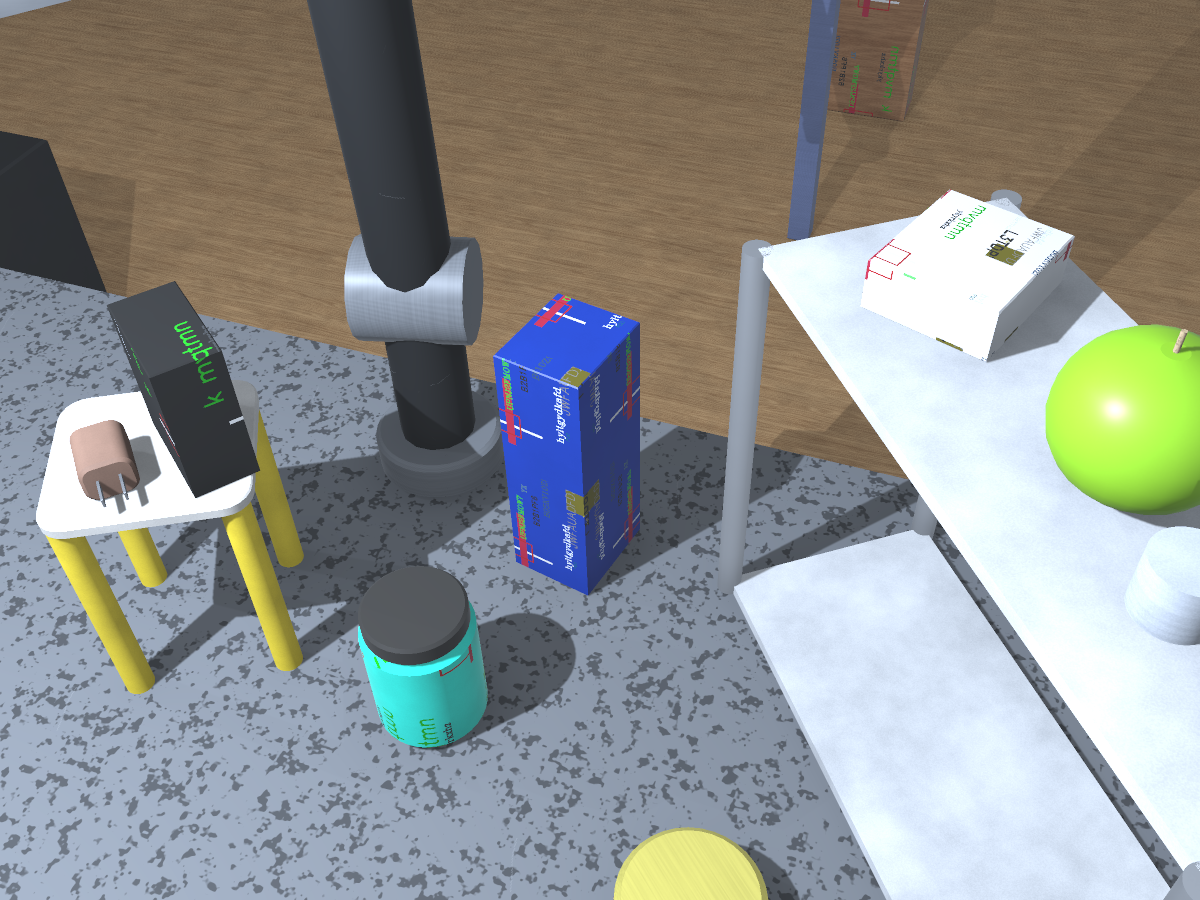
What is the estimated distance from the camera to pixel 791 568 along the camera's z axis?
84.4cm

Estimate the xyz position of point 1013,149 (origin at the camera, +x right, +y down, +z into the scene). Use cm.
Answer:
(88.3, -64.2, 251.6)

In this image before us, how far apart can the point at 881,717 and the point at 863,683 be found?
0.027 metres

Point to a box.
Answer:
(966, 273)

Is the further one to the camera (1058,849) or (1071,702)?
(1058,849)

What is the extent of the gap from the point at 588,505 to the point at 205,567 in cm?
30.0

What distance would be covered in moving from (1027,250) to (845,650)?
317mm

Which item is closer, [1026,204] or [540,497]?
[540,497]

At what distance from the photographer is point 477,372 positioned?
203.5 cm

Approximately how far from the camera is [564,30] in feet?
9.751

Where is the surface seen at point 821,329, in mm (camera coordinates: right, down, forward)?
(111, -60, 591)

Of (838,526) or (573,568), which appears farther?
(838,526)

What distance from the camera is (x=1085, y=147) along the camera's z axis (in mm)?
2515

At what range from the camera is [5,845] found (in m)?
0.714

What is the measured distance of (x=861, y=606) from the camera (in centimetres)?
81.8

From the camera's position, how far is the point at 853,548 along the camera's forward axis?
2.809 ft

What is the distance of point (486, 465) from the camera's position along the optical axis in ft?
2.985

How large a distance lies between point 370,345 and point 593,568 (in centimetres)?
135.4
